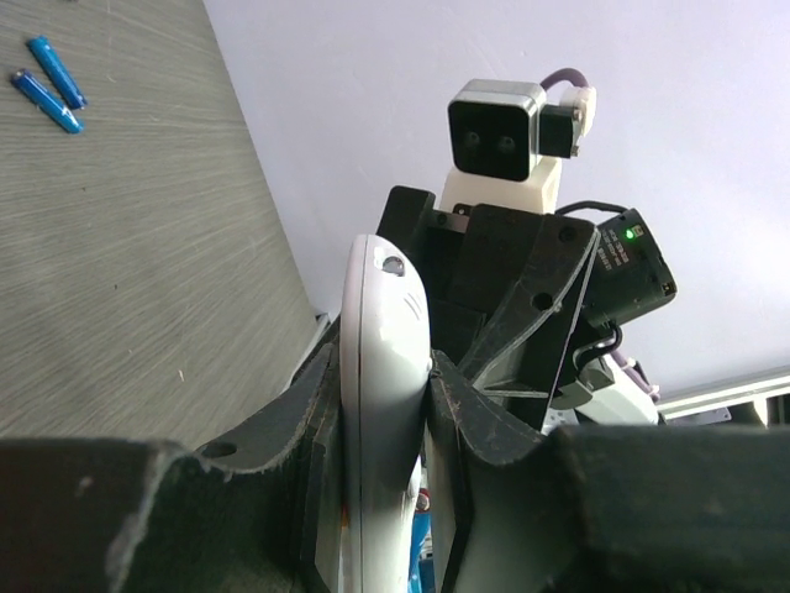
**Is it a move to the right to line the TCP up with the blue battery seen at (x=40, y=46)? Yes or no?**
no

